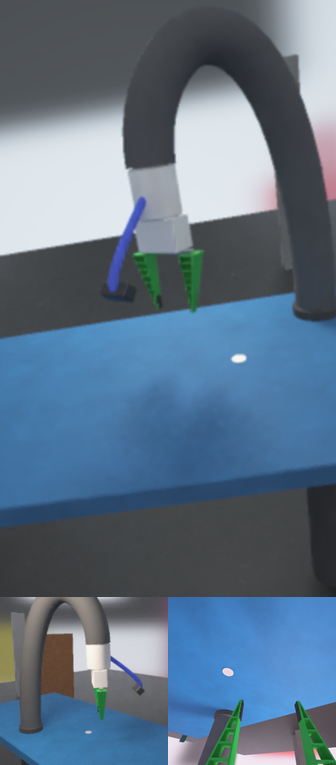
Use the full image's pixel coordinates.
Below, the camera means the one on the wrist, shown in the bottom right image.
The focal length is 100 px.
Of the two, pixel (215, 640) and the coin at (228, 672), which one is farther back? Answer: the coin at (228, 672)
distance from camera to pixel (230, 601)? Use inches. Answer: around 5.5 in
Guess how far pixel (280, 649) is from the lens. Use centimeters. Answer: around 17.8 cm
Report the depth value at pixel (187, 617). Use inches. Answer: around 6.4 in
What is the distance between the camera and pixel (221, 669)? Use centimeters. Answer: around 23.0 cm
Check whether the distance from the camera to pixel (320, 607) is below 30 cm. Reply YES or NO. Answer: YES
